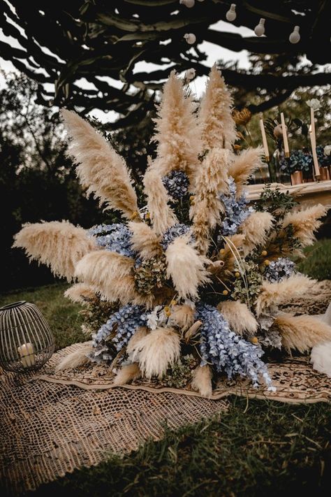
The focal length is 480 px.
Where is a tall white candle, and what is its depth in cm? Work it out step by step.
Position in the image: (313, 143)
Opposite edges: (311, 107), (316, 177)
Apparent span = √((316 - 311)² + (177 - 107)²) = 70 px
True span ≈ 30.9 cm
Depth = focal length × true span / apparent span = 480 × 30.9 / 70 = 211.9 cm
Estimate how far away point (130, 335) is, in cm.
165.1
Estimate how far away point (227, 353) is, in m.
1.524
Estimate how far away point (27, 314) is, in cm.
182.7
